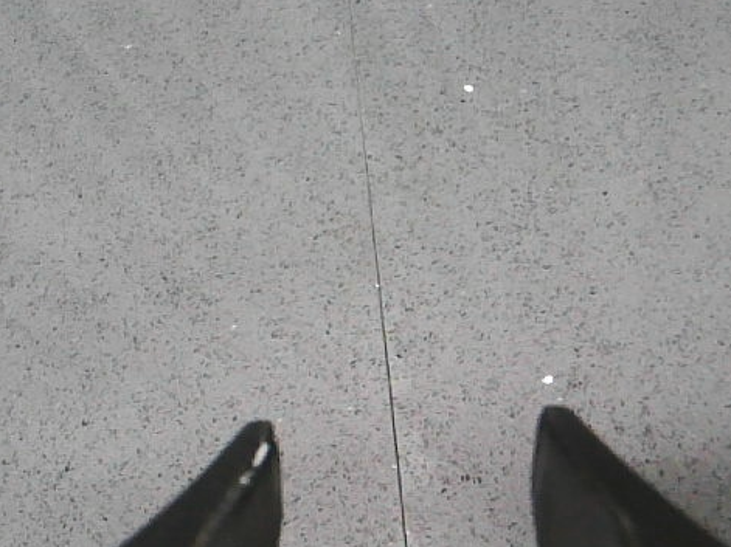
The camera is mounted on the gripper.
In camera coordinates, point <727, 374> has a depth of thirty-two centimetres.
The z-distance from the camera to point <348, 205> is forty-two centimetres.
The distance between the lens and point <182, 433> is thirty-eight centimetres.
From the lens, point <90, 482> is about thirty-eight centimetres away.
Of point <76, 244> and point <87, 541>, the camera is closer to point <87, 541>.
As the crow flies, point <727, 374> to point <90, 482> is thirty centimetres.
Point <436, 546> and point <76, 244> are twenty-seven centimetres apart.
